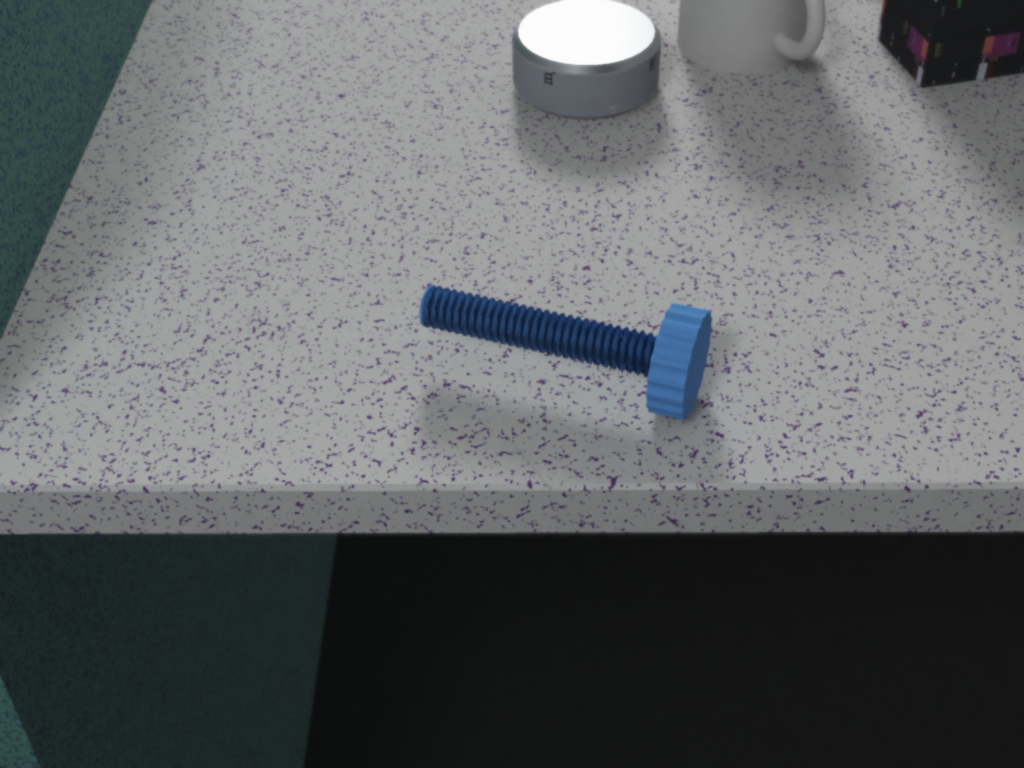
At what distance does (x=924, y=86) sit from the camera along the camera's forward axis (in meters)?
0.80

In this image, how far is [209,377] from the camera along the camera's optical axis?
62.8 centimetres

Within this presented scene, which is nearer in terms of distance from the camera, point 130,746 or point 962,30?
point 962,30

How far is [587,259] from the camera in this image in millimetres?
688

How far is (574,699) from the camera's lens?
1.51m

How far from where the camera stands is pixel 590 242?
0.70m

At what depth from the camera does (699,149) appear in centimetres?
76.1

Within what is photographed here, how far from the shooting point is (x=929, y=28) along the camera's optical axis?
0.78 metres

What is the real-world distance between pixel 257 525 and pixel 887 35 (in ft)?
1.61

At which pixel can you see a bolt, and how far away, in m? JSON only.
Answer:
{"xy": [588, 341], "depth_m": 0.596}

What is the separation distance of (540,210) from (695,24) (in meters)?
0.18

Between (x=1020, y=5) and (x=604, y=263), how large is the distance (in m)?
0.30

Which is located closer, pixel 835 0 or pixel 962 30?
pixel 962 30

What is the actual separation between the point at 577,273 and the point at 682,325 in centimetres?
11.6

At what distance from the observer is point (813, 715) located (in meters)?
1.49

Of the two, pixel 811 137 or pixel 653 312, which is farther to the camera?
pixel 811 137

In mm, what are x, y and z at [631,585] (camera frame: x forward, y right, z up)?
(1626, 140, -236)

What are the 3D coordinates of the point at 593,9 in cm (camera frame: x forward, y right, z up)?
(81.0, 4.7, 21.8)
